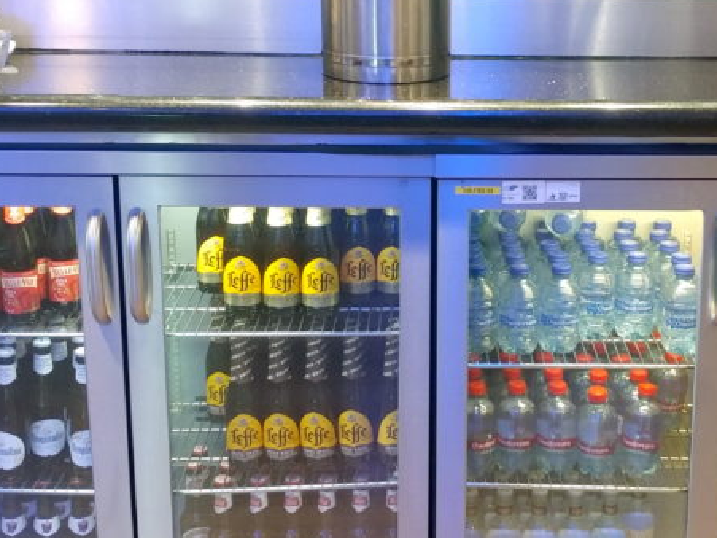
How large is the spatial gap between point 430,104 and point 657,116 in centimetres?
31

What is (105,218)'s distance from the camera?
176 centimetres

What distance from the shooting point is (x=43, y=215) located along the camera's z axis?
6.19ft

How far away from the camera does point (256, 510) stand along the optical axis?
80.0 inches

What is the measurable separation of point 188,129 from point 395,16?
35 centimetres

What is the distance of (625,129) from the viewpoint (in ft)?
5.38

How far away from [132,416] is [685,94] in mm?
941

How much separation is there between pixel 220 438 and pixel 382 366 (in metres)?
0.28

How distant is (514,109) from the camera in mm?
1641

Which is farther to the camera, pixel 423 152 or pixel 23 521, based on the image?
pixel 23 521

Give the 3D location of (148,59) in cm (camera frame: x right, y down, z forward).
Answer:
(-35, -36, 210)

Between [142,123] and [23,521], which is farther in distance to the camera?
[23,521]

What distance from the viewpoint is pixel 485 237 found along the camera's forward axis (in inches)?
76.2

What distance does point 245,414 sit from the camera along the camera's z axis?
1974 millimetres

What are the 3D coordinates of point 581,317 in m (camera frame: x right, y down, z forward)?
(0.35, 0.08, 1.90)

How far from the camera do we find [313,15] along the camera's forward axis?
2109mm

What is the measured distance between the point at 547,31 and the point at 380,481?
2.67ft

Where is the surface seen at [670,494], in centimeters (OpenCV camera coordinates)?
(53, 38, 206)

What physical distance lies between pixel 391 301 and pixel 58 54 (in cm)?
76

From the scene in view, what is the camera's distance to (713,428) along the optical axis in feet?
5.91
